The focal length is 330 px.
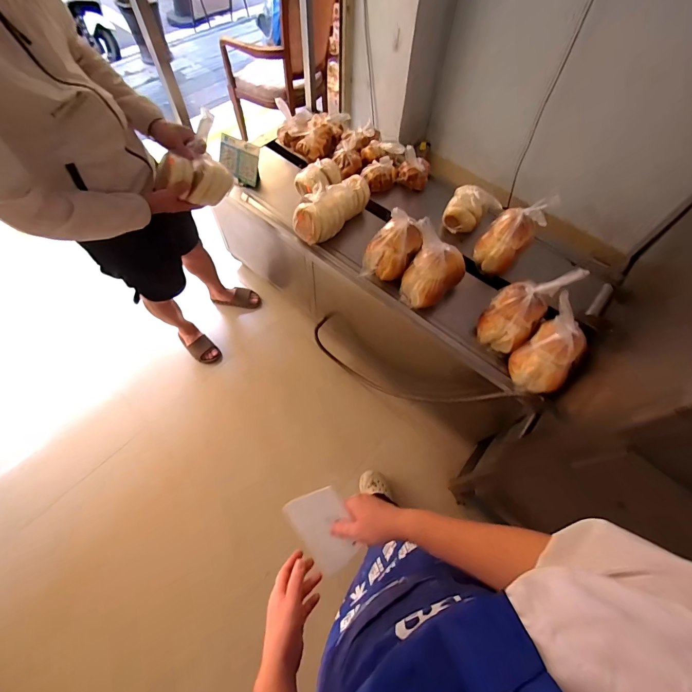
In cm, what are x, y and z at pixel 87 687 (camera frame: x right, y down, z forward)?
(-83.9, 110.7, 107.2)

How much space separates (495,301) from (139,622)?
5.510 feet

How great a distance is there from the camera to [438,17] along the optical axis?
153.7 centimetres

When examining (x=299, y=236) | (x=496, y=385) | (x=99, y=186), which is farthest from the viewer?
(x=299, y=236)

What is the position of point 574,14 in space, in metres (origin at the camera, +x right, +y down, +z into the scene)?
(0.930, -1.353, 1.348)

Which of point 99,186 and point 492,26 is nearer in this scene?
point 99,186

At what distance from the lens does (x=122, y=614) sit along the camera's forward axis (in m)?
1.215

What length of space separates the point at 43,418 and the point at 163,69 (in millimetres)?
1653

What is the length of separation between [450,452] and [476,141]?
1.747m

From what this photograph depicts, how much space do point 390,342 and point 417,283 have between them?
0.315m

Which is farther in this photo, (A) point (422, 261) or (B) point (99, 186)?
(A) point (422, 261)

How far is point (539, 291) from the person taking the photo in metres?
0.901

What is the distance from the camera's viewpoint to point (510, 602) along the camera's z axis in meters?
0.260

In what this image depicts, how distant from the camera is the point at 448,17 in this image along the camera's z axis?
1539mm

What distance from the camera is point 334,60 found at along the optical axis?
2.211 metres

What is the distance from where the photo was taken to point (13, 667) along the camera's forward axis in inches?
41.44

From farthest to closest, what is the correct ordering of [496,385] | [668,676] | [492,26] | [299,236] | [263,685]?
[492,26] → [299,236] → [496,385] → [263,685] → [668,676]

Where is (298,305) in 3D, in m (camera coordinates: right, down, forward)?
(-0.223, -0.192, 1.570)

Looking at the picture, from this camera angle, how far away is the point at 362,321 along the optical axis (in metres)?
1.343

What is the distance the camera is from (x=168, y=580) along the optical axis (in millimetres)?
1306

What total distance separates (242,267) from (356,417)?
3.243 feet

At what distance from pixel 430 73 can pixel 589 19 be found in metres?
0.681

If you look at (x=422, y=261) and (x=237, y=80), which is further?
(x=237, y=80)
